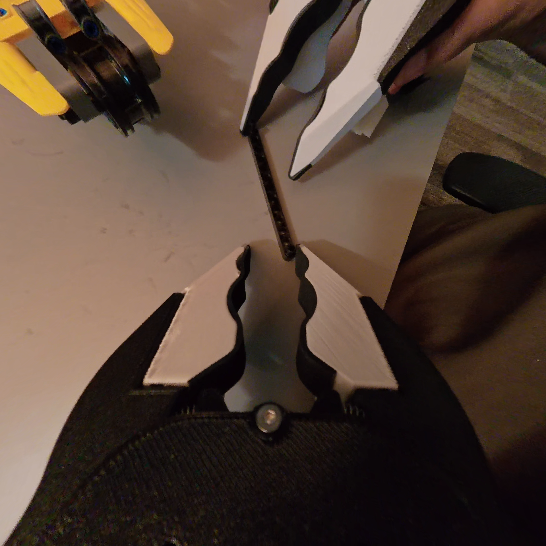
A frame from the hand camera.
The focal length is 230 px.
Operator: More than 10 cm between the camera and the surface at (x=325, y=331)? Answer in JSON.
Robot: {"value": false}
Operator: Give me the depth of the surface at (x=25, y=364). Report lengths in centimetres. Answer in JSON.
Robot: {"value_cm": 12.5}
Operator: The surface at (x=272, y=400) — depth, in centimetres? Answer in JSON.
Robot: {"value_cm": 13.5}
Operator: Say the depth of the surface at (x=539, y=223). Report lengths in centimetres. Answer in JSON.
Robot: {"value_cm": 16.8}
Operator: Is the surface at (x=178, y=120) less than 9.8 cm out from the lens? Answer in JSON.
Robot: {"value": false}
